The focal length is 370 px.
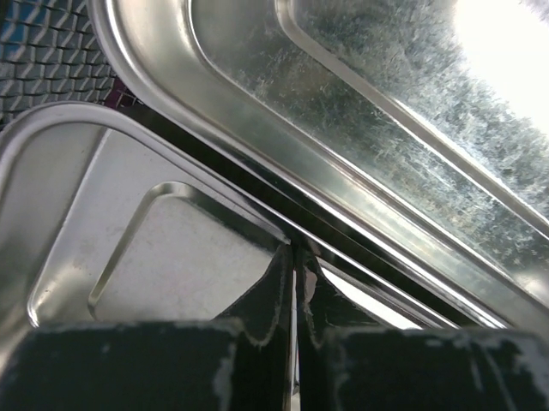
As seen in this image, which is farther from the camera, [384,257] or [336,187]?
[336,187]

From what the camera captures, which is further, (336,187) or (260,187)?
(336,187)

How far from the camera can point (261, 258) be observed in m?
0.170

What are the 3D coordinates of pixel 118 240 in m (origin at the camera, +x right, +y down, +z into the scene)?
(-0.071, 0.016, 0.174)

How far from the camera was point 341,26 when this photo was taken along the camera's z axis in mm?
126

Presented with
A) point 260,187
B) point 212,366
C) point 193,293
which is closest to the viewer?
point 212,366

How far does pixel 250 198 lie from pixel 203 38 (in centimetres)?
6.3

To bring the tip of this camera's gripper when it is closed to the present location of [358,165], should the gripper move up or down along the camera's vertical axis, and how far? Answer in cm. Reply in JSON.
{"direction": "up", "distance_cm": 3.5}

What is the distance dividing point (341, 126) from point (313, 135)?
0.038 feet

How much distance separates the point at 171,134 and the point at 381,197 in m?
0.087

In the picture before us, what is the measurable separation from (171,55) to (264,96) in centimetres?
3.6

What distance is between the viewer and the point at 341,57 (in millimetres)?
130

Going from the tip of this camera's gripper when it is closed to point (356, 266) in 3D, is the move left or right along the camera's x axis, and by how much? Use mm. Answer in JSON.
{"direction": "right", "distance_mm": 19}

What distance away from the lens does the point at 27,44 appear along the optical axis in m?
0.094

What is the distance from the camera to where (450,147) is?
138 mm

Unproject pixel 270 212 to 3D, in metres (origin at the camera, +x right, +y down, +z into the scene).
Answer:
(-0.001, 0.002, 0.117)

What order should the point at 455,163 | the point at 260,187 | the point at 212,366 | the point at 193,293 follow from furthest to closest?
the point at 193,293 → the point at 455,163 → the point at 260,187 → the point at 212,366

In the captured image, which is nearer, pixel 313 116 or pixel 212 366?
pixel 212 366

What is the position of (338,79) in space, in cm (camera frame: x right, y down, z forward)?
(2.4, -4.6, 13.4)

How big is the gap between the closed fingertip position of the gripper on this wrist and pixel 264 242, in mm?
22

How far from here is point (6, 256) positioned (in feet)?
0.489

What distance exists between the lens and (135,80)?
0.320 feet

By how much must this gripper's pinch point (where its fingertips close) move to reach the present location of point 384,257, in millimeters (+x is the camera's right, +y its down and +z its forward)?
(27, -2, -33)

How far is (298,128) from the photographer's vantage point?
143mm

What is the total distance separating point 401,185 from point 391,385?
128mm

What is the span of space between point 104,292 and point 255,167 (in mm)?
127

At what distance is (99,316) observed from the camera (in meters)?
0.195
